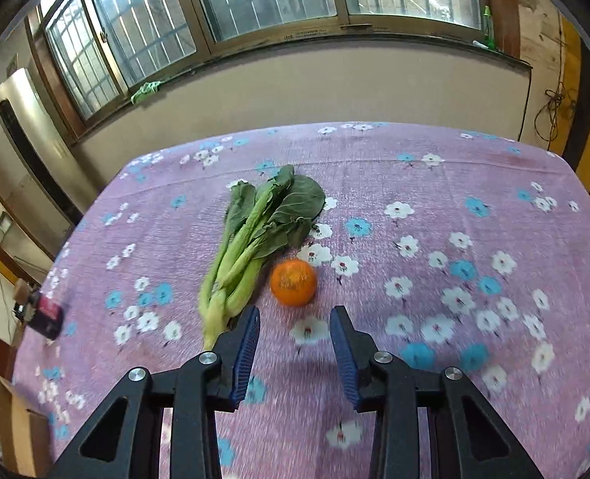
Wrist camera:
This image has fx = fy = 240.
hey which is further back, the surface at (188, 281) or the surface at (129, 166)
The surface at (129, 166)
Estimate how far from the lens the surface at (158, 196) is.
~32.1 centimeters
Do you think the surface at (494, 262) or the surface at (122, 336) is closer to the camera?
The surface at (494, 262)
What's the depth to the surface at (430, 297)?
~15.1 centimeters
